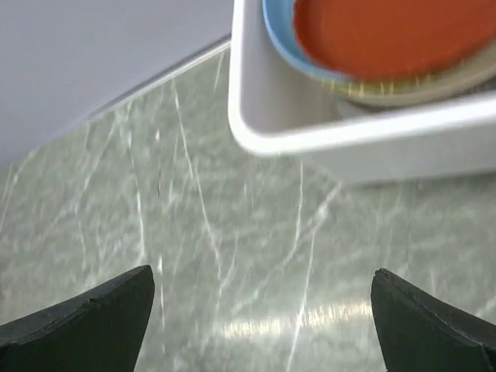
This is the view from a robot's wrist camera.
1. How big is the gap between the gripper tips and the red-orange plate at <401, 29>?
8.5 inches.
